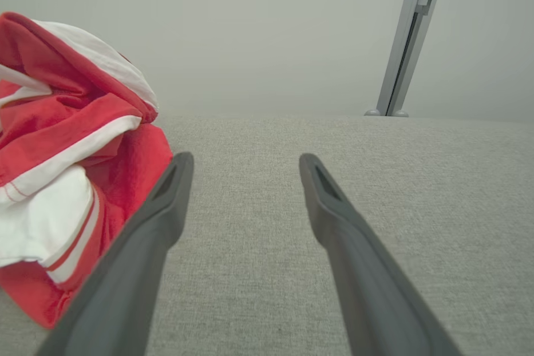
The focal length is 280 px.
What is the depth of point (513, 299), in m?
0.175
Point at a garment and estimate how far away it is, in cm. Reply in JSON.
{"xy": [50, 162], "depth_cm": 17.2}
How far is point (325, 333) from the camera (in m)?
0.165
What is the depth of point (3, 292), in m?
0.189
